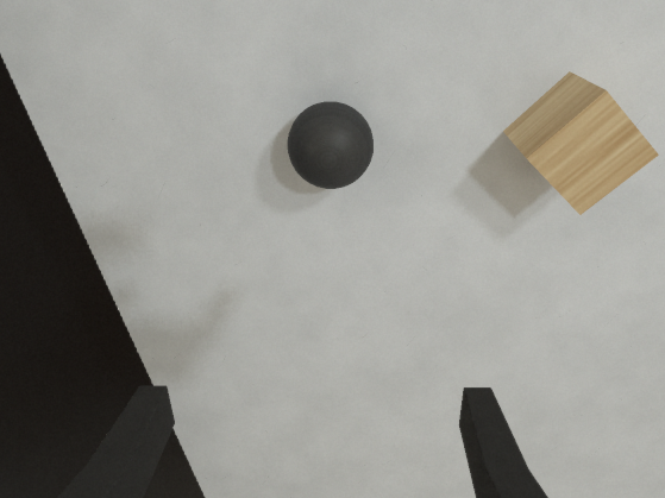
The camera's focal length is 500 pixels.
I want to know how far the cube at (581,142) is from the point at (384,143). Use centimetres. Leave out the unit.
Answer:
12.8
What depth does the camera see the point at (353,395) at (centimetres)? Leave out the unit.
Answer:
48.0
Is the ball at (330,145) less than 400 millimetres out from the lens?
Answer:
yes
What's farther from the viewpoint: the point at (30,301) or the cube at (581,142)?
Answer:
point at (30,301)
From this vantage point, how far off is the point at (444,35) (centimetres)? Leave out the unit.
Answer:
31.4
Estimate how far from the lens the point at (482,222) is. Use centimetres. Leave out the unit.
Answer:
38.1
